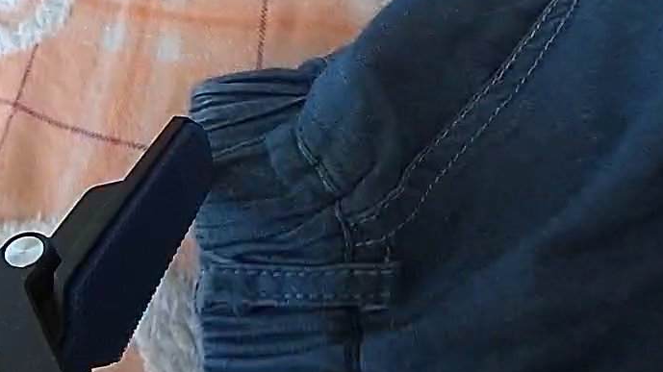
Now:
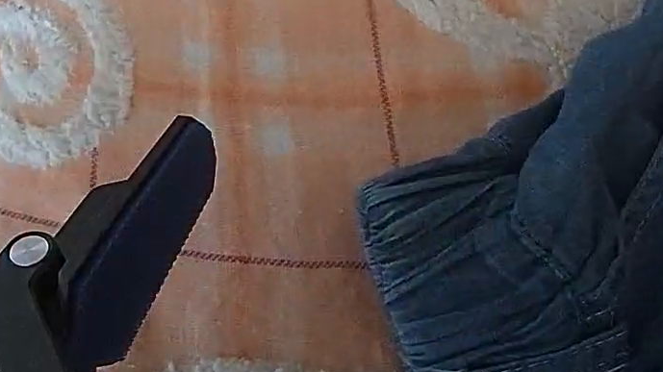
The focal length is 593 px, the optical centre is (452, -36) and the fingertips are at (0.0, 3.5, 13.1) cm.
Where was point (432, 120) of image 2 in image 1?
[297, 46]
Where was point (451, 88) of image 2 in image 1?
[321, 21]
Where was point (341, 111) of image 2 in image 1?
[223, 31]
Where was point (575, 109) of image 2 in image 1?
[369, 34]
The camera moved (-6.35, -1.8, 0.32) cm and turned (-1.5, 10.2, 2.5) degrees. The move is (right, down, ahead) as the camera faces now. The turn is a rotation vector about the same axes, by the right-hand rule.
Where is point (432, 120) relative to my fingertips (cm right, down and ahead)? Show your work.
In image 1: (297, 46)
Lens distortion: small
Without the rotation = (297, 46) rotated by (1.5, -10.2, -2.5) degrees = (182, 45)
Shift in x = 182 - 432 = -250 px
Pixels from centre = 182 - 452 = -270 px
Depth = (focal length * move right - pixels from centre * move ahead) / shift = (593 * (-6.35) - (-270) * 0.32) / (-250) = (-3765.55 - (-86.4)) / (-250) = -3679.15 / (-250) = 14.7 cm
Right of the camera = (x - centre x) * depth / focal length = (432 - 452) * 14.7 / 593 = -0.5 cm
Down from the camera = (y - centre y) * depth / focal length = (120 - (-36)) * 14.7 / 593 = 3.9 cm
From the fingertips = (right, down, depth) - fingertips = (-0.5, 3.9, 14.7) - (0.0, 3.5, 13.1) = (-0.5, 0.4, 1.6) cm
If I closed now, would that point be between the fingertips? maybe
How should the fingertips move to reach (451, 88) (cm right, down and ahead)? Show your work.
In image 1: (321, 21)
Lens distortion: small
Without the rotation = (321, 21) rotated by (1.5, -10.2, -2.5) degrees = (207, 17)
Shift in x = 207 - 451 = -244 px
Pixels from centre = 207 - 452 = -245 px
Depth = (focal length * move right - pixels from centre * move ahead) / shift = (593 * (-6.35) - (-245) * 0.32) / (-244) = (-3765.55 - (-78.4)) / (-244) = -3687.15 / (-244) = 15.1 cm
Right of the camera = (x - centre x) * depth / focal length = (451 - 452) * 15.1 / 593 = 0.0 cm
Down from the camera = (y - centre y) * depth / focal length = (88 - (-36)) * 15.1 / 593 = 3.2 cm
From the fingertips = (right, down, depth) - fingertips = (0.0, 3.2, 15.1) - (0.0, 3.5, 13.1) = (0.0, -0.3, 2.0) cm
If I closed now, would that point be between the fingertips? no
